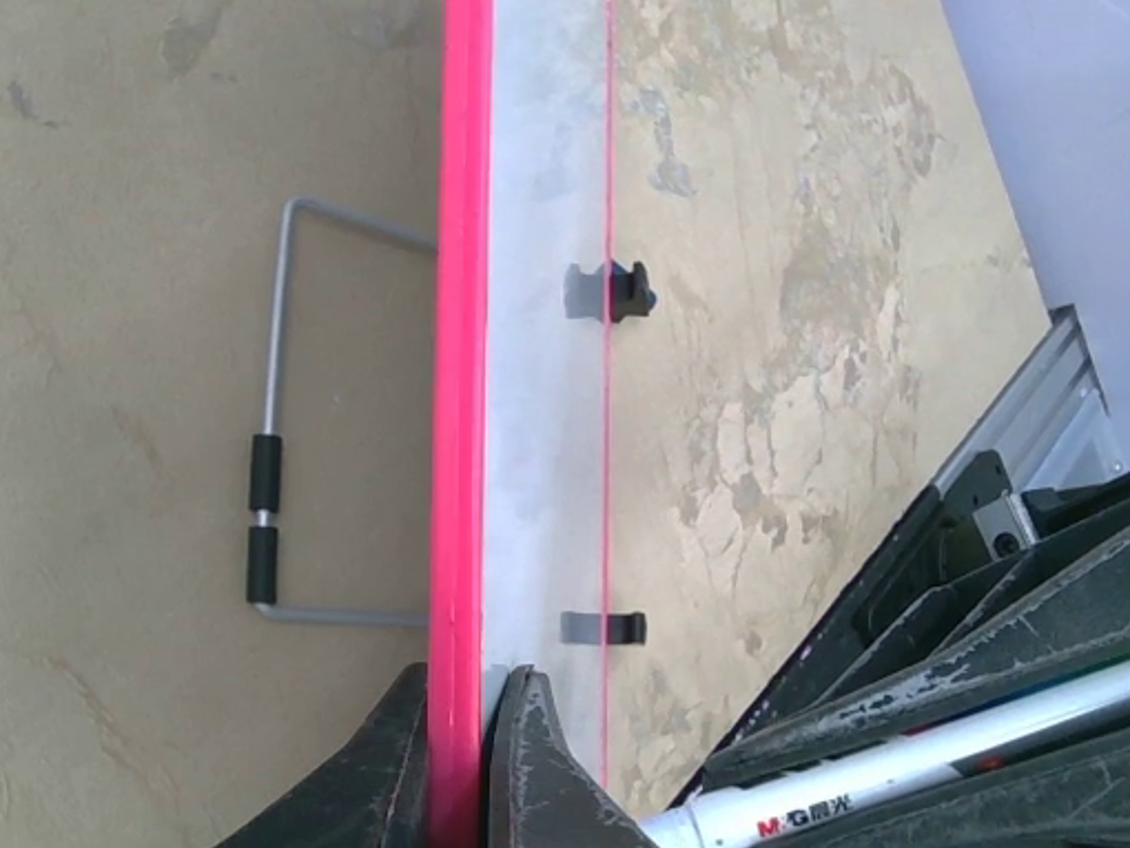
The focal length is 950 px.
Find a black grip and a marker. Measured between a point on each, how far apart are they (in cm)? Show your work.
Black grip: pixel (262, 534), depth ~ 33.8 cm
Marker: pixel (732, 818), depth ~ 15.2 cm
Difference in the image plane ~ 13.4 cm
Depth difference = 33.8 - 15.2 = 18.6 cm
Distance = sqrt(difference in the image plane**2 + depth difference**2) = sqrt(13.4**2 + 18.6**2) = 22.9 cm
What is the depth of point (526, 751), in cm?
11.3
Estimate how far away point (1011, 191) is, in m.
0.74
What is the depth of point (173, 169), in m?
0.33
